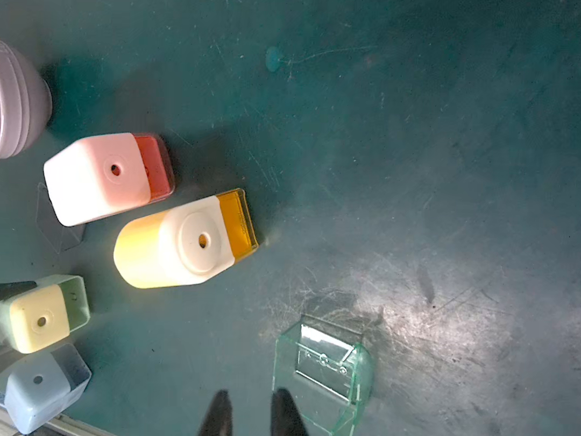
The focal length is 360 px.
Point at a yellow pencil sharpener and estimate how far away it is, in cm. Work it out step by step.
Pixel: (56, 301)
Edges: (30, 290), (58, 340)
Size in the image = sqrt((58 - 30)^2 + (340 - 290)^2) = 57 px
Physical size: about 5.8 cm
Distance = focal length * physical size / size in the image = 360 * 5.8 / 57 = 36.6 cm
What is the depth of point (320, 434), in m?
0.279
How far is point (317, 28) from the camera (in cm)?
22.9
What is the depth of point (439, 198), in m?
0.206
